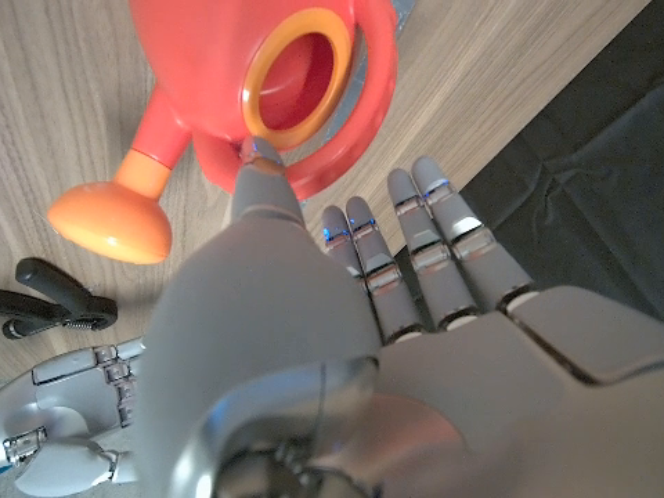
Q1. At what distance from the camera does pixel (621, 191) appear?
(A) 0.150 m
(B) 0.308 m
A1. (B)

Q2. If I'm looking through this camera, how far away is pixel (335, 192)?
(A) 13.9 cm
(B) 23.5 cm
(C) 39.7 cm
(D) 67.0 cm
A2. (C)

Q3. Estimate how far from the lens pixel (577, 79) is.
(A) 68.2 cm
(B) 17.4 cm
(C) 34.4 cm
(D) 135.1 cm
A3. (C)

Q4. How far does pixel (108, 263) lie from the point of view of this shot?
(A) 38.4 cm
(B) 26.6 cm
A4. (A)

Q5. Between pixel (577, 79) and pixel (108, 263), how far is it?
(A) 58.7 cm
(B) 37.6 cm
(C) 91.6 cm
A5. (A)

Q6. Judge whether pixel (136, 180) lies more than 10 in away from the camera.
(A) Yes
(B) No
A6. (B)

